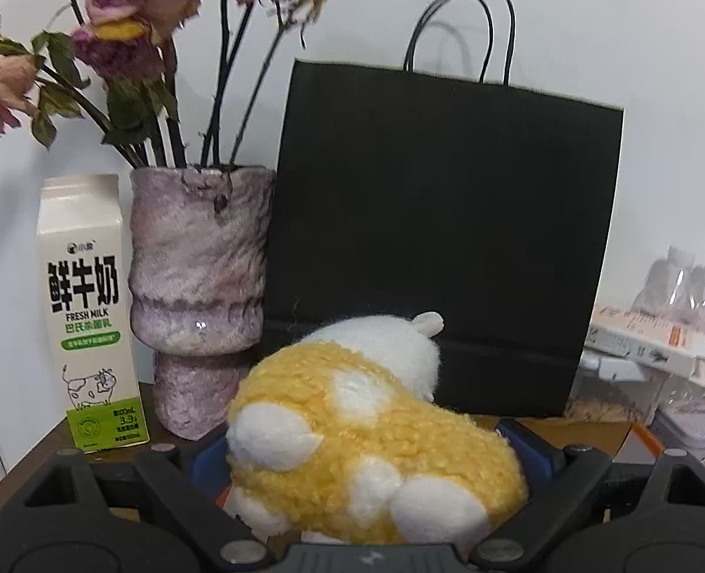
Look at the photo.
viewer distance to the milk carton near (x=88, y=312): 301 mm
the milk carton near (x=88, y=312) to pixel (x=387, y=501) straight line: 301 mm
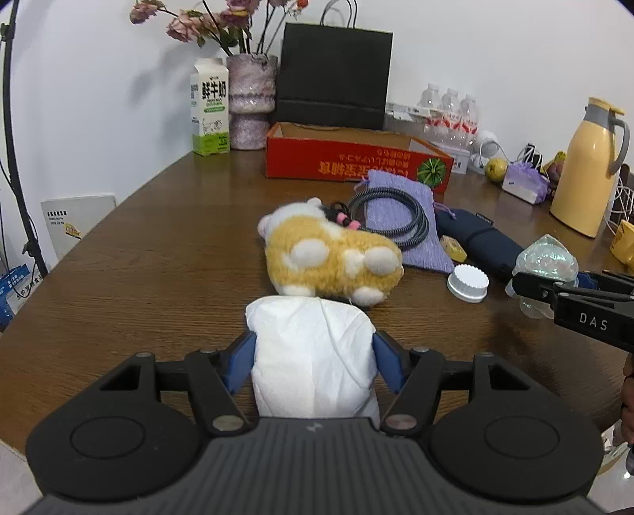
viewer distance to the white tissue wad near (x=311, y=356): 133 mm
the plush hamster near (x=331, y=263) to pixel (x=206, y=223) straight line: 199 mm
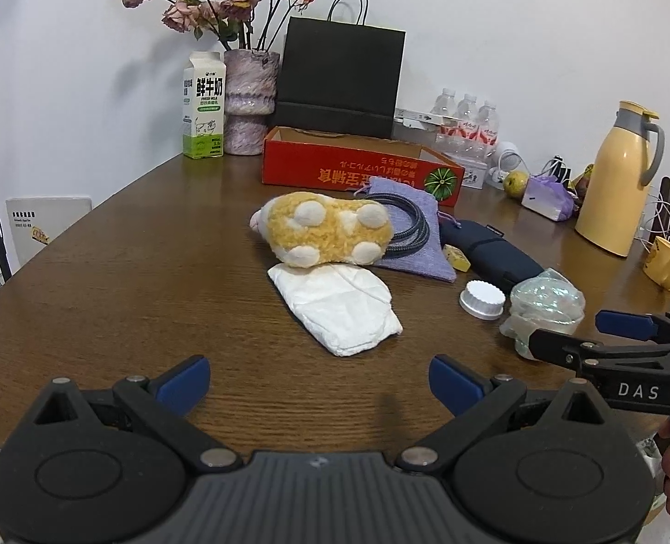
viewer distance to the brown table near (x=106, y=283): 238 mm
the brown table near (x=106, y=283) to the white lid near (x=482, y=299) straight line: 315 mm
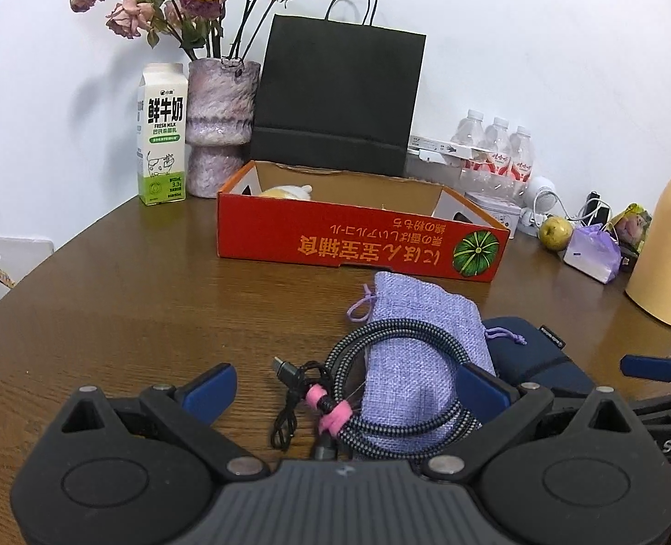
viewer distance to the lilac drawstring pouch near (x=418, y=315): 216 mm
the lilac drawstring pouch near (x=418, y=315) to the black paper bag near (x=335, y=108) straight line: 416 mm
